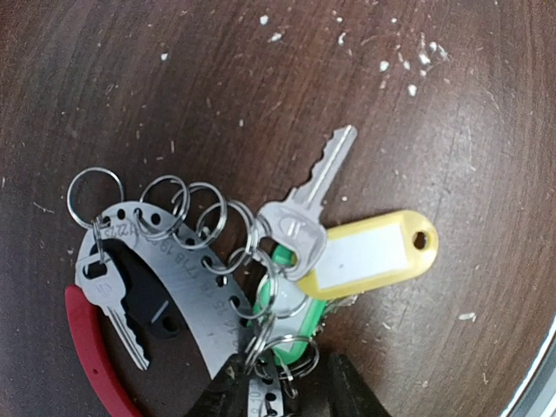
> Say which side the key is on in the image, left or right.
Left
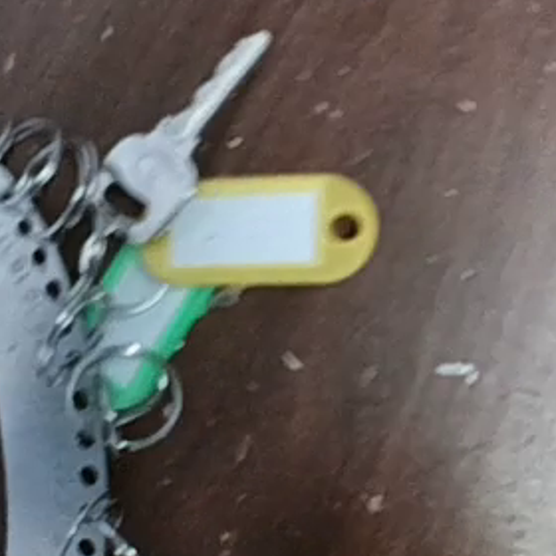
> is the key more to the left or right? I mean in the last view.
Left
